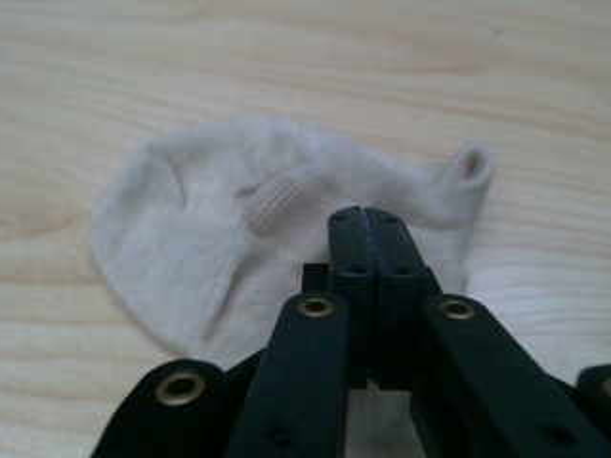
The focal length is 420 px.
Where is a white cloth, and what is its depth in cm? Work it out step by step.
Location: (222, 195)
Opposite edges: (108, 280), (489, 156)
Size in the image = √((489 - 108)² + (280 - 156)²) = 401 px
Physical size ≈ 11.2 cm
Depth = focal length · physical size / size in the image = 420 · 11.2 / 401 = 11.7 cm
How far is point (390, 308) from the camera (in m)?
0.076
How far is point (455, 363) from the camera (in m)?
0.059
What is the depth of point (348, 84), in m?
0.156
